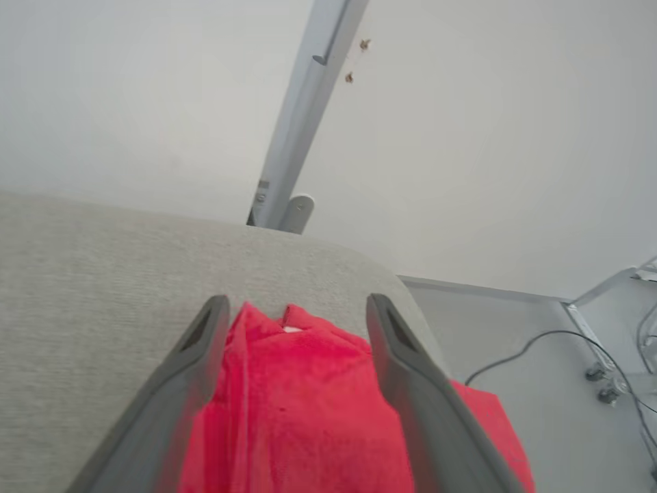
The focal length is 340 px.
Operator: Where along the depth axis is the garment at (296, 396), counting from the camera?
Robot: 0.184 m.
Operator: Kindly provide the distance between the garment at (296, 396) and the point at (202, 77).
Robot: 0.346 m.
Operator: Report the depth value at the point at (228, 192).
Robot: 0.483 m.
Operator: The point at (93, 329) — depth?
Robot: 0.194 m.
Operator: Depth reading at the point at (16, 118)?
Robot: 0.317 m.
Operator: depth from camera for the point at (202, 77)
Robot: 0.359 m.
Operator: Which is nearest the camera out of the point at (241, 430) and the point at (70, 109)?
Robot: The point at (241, 430).
Operator: From the point at (241, 430), how far is the point at (228, 192)?
Robot: 0.379 m.
